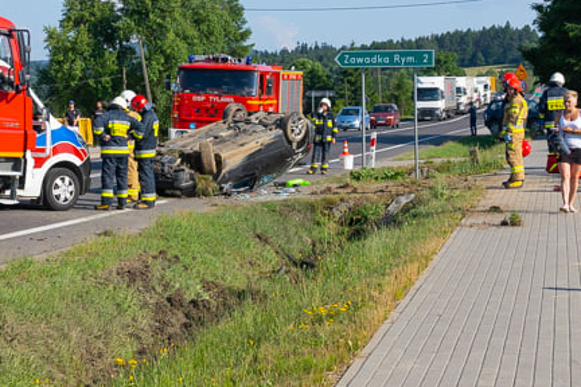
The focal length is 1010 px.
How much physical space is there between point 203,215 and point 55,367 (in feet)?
21.6

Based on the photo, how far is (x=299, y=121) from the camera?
20.3 m

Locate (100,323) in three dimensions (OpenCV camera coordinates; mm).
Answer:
(-1746, 1194, 9230)

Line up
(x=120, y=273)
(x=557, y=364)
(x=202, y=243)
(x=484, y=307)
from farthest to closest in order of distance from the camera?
(x=202, y=243) → (x=120, y=273) → (x=484, y=307) → (x=557, y=364)

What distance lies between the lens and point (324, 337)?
7.35m

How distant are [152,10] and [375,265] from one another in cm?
6363

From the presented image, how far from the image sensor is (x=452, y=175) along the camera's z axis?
21.0 metres

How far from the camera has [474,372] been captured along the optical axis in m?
6.47

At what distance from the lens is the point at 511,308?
842cm

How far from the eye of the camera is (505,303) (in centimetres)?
864

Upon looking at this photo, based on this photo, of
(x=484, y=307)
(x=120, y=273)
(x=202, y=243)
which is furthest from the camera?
(x=202, y=243)

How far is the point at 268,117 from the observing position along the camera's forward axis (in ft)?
68.2

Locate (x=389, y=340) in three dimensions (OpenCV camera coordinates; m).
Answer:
(0.69, 1.04, 7.36)

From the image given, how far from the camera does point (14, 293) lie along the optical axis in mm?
8946

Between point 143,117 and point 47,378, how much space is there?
343 inches

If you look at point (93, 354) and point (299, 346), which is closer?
point (299, 346)

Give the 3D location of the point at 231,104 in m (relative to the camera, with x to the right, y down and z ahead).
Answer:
(-1.48, -2.26, 25.52)

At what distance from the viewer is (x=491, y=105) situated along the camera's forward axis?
3912cm

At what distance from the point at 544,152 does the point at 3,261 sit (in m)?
19.6

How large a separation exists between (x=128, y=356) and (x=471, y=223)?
243 inches

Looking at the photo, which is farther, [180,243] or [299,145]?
[299,145]

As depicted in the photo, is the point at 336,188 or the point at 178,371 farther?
the point at 336,188

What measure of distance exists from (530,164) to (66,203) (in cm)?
1148
